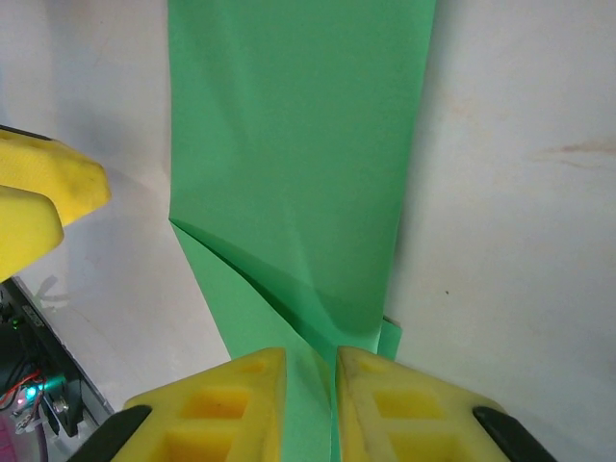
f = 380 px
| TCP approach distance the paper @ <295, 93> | 0.04 meters |
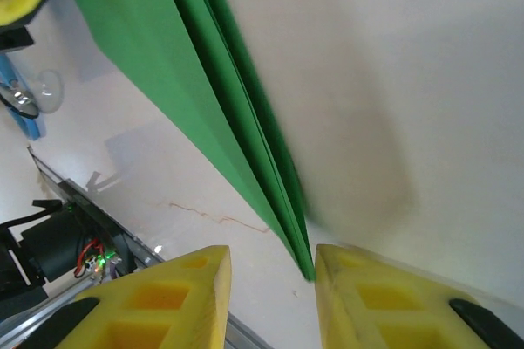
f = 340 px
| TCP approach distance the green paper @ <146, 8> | 0.05 meters |
